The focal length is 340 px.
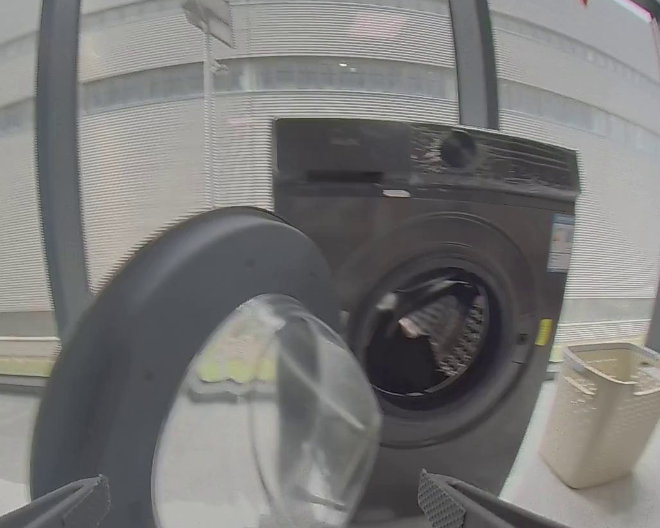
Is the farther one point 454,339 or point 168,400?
point 454,339

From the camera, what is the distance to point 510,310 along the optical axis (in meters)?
0.618

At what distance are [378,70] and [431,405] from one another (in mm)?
1097

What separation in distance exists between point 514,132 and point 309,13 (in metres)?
0.840

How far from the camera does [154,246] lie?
21.1cm

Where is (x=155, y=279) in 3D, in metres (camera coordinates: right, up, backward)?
(-0.111, -0.008, -0.196)

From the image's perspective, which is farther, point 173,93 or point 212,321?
point 173,93

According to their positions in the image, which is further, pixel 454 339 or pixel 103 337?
pixel 454 339

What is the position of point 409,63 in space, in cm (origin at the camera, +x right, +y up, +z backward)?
(31.1, 73.4, -116.9)

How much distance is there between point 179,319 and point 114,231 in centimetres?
110.2

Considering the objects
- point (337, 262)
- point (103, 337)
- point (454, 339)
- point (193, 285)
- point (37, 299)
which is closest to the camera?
point (103, 337)

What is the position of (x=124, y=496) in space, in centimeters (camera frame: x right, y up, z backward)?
(-13.4, -15.7, -16.4)

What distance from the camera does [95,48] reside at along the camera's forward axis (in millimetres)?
960

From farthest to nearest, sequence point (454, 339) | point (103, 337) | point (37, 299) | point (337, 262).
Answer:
1. point (37, 299)
2. point (454, 339)
3. point (337, 262)
4. point (103, 337)

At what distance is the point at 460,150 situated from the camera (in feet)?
1.771

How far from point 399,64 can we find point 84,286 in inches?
55.95

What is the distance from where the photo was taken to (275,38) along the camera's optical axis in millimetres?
1077

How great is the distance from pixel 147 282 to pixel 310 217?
1.137 ft

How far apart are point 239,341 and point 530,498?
0.969 meters

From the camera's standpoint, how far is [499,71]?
1.078 metres

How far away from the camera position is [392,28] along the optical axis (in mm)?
1136

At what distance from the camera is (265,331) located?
0.982ft

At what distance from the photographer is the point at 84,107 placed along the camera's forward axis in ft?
3.218
